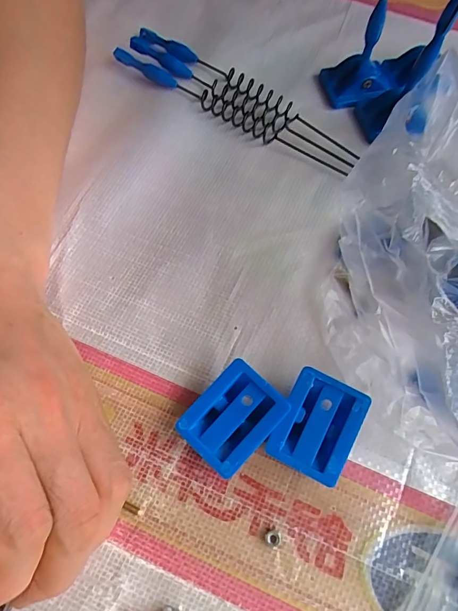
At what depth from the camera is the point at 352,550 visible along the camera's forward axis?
0.182 m

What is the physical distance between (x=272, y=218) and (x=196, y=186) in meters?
0.053

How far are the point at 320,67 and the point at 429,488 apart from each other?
0.284 m

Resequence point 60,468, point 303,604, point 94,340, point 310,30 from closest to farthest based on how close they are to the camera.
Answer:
point 60,468, point 303,604, point 94,340, point 310,30

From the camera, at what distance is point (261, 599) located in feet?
0.569

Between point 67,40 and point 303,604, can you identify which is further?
point 67,40

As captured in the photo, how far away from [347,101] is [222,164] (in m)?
0.103

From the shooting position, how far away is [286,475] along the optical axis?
19.5 centimetres

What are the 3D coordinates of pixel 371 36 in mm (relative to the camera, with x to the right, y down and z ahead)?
(91, -172, 265)

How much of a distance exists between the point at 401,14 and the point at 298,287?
0.263 metres

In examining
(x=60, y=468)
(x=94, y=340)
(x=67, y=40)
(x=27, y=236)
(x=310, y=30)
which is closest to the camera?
(x=60, y=468)

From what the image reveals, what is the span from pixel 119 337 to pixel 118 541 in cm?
9.5

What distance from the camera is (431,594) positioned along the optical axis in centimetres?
17.7

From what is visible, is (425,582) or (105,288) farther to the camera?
(105,288)

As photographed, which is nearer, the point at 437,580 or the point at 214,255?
the point at 437,580

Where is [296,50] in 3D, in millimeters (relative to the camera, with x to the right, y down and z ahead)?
(51, -191, 311)

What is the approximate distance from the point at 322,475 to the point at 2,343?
0.471 ft

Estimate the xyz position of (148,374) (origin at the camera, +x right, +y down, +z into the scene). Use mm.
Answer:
(-41, 35, 212)

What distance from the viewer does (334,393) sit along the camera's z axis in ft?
0.639

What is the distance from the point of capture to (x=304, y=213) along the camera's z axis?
252 mm

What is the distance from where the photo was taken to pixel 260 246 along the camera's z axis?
0.242m

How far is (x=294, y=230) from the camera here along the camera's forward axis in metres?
0.248

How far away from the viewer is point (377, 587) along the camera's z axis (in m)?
0.178
